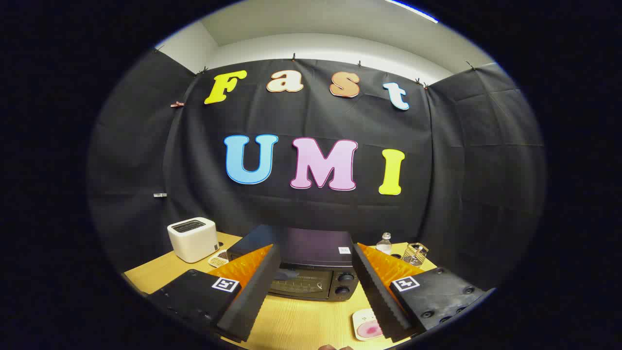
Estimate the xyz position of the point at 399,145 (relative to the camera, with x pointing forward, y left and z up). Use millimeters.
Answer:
(894, -536, 262)

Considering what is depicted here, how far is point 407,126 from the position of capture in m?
0.90

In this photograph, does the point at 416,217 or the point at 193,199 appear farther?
the point at 416,217

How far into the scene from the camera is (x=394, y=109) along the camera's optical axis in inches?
34.88

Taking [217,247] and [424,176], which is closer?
[217,247]

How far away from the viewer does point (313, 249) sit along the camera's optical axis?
0.37m

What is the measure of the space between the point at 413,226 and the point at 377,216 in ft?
1.10

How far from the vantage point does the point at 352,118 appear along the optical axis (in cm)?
86.1

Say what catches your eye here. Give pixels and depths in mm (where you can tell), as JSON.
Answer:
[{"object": "white slot toaster", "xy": [193, 238], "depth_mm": 401}, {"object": "wooden table", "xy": [301, 323]}, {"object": "clear bottle", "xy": [385, 243]}, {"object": "black toaster oven", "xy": [311, 265], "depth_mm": 299}, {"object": "small white plate", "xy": [364, 326]}, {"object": "wire basket", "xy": [415, 253]}]

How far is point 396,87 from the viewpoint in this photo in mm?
883

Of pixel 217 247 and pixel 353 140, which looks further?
pixel 353 140

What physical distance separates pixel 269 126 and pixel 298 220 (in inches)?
24.53

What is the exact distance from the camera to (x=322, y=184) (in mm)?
860

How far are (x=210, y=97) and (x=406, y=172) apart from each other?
56.92 inches

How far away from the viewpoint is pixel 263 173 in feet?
2.73

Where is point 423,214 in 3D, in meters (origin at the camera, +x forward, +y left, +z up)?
(0.931, -0.774, -0.273)

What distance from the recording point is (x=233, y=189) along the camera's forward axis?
81.7 centimetres

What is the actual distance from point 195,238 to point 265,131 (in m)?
0.70
